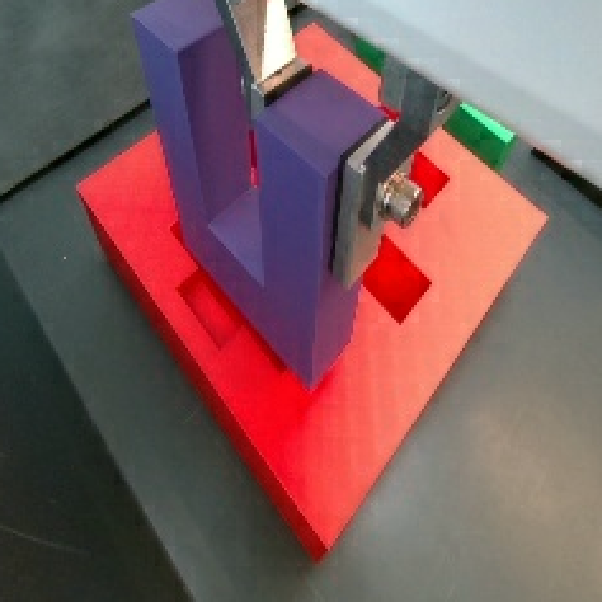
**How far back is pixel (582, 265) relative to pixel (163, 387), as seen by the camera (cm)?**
approx. 7.4 centimeters

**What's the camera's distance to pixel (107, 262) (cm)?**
approx. 29.8 centimeters

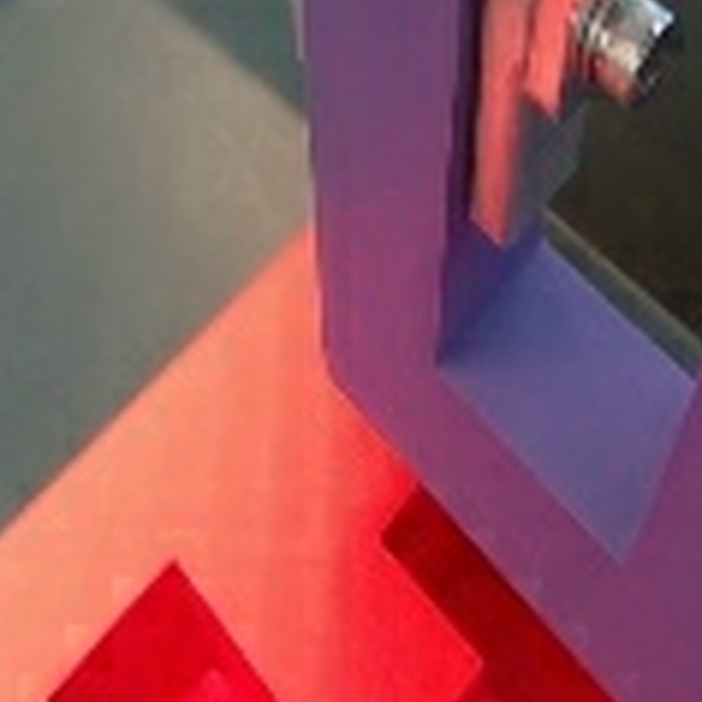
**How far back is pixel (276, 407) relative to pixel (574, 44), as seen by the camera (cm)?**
approx. 11.2 centimeters

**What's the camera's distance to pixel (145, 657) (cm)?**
approx. 21.7 centimeters

